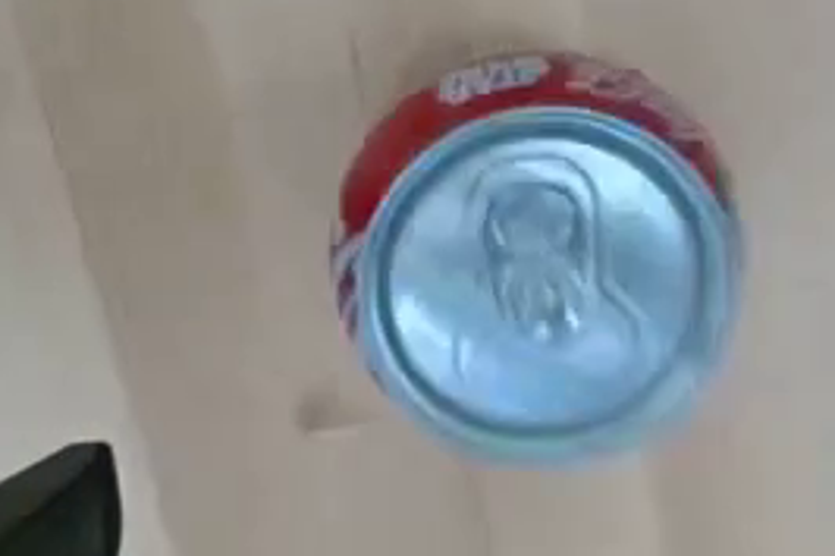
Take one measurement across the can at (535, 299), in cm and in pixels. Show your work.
Real size: about 6.1 cm
Edges: (535, 54), (535, 463)
Size in the image = 463 - 54 = 409 px
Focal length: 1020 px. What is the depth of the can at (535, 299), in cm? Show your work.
Distance = focal length * real size / size in the image = 1020 * 6.1 / 409 = 15.2 cm
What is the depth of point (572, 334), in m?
0.15
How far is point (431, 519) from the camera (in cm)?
29.3
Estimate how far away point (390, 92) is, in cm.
25.5
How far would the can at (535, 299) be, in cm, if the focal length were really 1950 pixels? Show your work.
Distance = focal length * real size / size in the image = 1950 * 6.1 / 409 = 29.1 cm
